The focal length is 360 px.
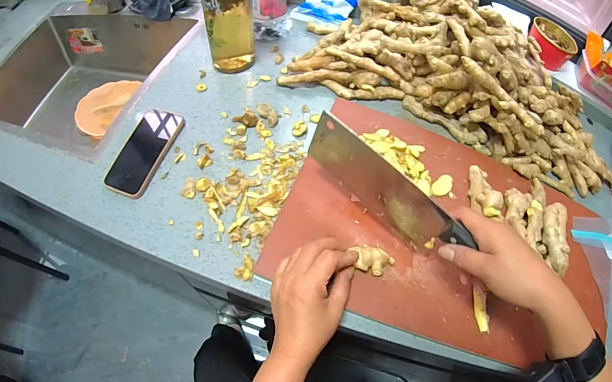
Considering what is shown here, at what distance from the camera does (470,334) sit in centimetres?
37.3

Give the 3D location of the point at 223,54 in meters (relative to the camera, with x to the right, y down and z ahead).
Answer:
(-0.135, -0.227, 0.545)

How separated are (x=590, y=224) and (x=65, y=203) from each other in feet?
2.784

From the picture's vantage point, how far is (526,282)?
0.265m

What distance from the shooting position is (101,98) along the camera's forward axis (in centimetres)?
81.5

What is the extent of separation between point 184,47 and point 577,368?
2.539 feet

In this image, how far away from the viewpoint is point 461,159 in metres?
0.499

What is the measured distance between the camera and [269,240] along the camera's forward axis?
432 mm

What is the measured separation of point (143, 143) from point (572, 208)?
2.262ft

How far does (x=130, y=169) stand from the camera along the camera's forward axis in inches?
18.65

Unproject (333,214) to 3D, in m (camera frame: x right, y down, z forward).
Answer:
(0.034, 0.029, 0.447)

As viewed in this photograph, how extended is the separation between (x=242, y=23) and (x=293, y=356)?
45.4 centimetres

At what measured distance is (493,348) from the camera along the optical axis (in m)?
0.363

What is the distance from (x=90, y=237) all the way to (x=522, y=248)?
1.384 metres

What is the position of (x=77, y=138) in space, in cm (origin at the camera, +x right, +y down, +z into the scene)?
(-58.9, -15.3, 77.5)

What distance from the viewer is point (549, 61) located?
1.846ft

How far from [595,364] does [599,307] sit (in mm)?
232

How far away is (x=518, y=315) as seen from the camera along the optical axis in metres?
0.383

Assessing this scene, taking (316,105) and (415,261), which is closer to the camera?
(415,261)
